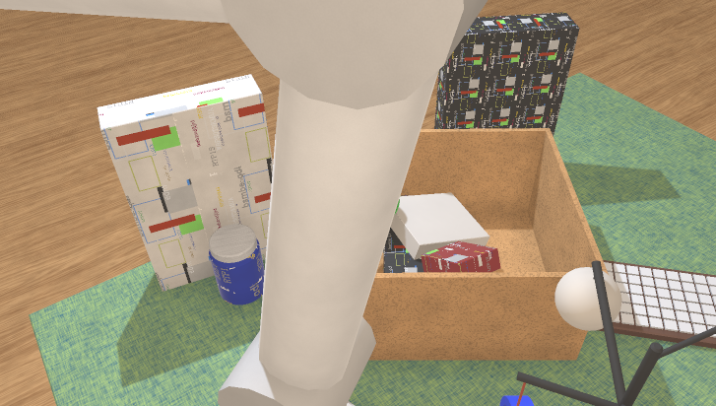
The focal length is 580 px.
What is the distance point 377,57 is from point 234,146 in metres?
0.570

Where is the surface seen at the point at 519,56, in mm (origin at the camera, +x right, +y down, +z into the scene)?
(250, -227, 893)

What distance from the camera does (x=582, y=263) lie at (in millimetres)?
733

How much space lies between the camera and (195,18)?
0.317 m

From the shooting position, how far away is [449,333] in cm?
74.5

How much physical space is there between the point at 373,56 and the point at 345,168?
0.087 metres

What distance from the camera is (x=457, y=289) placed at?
0.686 m

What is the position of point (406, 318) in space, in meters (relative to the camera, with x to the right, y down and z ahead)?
(0.060, 0.145, 0.726)

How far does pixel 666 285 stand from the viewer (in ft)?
2.788

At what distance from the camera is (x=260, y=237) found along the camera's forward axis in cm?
89.7

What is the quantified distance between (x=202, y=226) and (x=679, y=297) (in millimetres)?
695

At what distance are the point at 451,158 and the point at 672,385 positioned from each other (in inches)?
17.25

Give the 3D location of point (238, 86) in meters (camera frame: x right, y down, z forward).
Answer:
(-0.155, -0.152, 0.756)

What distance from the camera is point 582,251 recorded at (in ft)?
2.403

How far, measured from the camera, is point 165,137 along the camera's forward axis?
0.728m

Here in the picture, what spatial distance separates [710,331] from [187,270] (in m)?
0.682

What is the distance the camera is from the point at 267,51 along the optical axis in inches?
10.01
